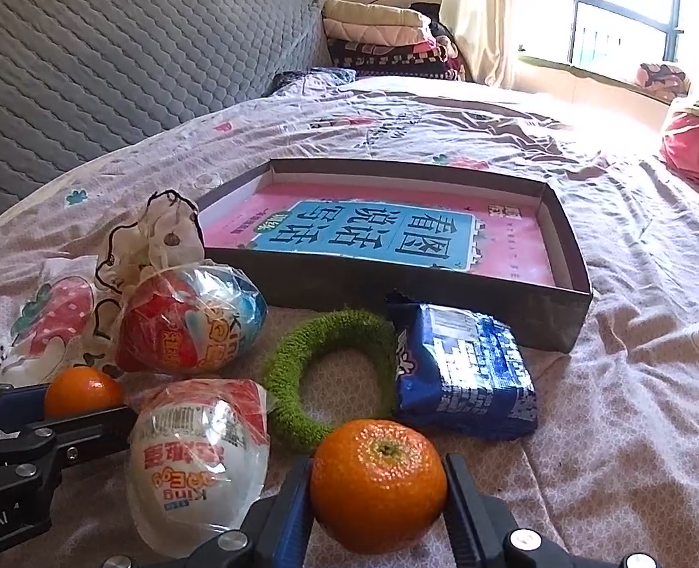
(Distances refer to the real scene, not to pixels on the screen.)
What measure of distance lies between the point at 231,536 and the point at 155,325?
0.340 ft

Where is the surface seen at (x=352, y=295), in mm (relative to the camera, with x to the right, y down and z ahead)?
(2, 6, 219)

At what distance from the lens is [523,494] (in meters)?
0.127

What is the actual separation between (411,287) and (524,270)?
10.1 cm

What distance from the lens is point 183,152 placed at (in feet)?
1.884

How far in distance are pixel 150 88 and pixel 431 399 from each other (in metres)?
1.043

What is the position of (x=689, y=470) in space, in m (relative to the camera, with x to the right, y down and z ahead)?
(0.148, 0.072, 0.110)

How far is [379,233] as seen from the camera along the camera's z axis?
0.308 m

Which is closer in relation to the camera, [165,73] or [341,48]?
[165,73]

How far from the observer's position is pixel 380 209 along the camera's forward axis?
355 millimetres

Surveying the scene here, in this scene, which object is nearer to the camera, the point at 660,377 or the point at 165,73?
the point at 660,377

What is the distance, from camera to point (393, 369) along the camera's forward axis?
167mm

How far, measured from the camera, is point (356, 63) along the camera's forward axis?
5.882ft

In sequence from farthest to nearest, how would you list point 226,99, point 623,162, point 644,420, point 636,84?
point 636,84
point 226,99
point 623,162
point 644,420

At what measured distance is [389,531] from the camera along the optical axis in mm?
83

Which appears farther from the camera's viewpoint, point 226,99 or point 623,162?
point 226,99

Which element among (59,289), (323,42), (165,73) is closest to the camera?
(59,289)

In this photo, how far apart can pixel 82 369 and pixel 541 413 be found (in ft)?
0.661

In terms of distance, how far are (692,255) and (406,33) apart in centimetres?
179.9

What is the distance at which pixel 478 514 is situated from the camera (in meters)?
0.073

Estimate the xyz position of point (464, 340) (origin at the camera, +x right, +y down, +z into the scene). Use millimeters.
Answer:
(48, 23, 158)

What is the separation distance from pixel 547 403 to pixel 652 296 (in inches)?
6.36

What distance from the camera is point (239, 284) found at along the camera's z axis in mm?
180
